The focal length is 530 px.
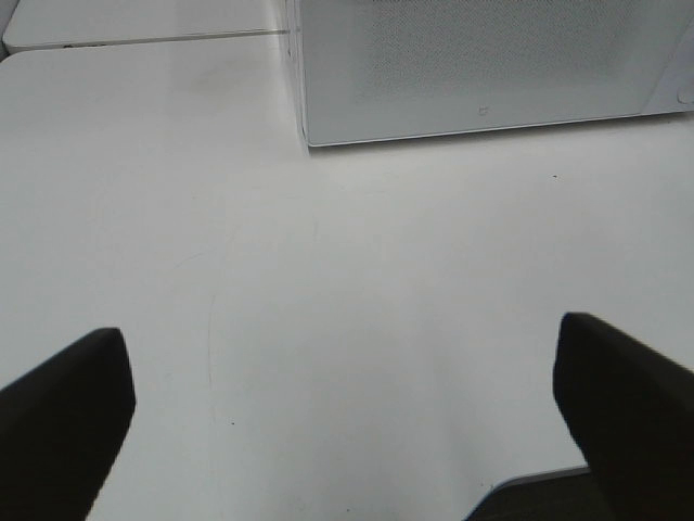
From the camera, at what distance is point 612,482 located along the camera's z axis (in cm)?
10.3

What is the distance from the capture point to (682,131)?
0.576 metres

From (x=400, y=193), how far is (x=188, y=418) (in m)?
0.271

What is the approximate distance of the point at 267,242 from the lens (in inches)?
18.63

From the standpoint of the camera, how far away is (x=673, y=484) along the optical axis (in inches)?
3.29

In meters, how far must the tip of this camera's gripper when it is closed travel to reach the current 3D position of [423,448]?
0.271

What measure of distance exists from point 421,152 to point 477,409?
0.888 feet

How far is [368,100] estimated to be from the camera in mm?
494

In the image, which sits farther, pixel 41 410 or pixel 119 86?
pixel 119 86

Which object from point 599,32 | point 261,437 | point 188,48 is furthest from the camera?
point 188,48

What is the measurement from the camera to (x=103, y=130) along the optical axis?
56.8 centimetres

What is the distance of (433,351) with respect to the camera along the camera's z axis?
40.8 centimetres

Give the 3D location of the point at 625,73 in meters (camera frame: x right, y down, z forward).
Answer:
(0.269, -0.157, 0.519)

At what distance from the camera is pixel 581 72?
50.9 centimetres

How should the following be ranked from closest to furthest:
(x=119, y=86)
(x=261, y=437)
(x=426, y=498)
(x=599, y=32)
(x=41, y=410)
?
1. (x=41, y=410)
2. (x=426, y=498)
3. (x=261, y=437)
4. (x=599, y=32)
5. (x=119, y=86)

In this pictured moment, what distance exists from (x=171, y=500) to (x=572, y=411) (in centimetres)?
30.2

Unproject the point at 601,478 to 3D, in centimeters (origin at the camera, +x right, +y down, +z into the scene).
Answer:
(5.0, 4.7, 10.6)

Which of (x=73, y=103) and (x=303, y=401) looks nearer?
(x=303, y=401)

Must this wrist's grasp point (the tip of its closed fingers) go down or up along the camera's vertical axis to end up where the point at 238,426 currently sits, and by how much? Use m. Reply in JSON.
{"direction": "down", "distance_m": 0.098}

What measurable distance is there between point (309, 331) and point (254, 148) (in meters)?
0.223

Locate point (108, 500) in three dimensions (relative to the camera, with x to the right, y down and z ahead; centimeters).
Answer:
(-14.8, 16.6, 33.9)

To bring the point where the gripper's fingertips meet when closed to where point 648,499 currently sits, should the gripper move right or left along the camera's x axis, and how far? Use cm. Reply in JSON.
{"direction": "right", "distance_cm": 5.1}

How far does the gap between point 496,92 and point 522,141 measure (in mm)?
75

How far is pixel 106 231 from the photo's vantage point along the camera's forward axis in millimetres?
480

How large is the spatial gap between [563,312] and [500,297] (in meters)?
0.049

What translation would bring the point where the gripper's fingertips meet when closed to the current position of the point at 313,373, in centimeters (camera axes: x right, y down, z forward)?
(-2.3, 6.9, 27.4)

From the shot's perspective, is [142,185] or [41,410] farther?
[142,185]
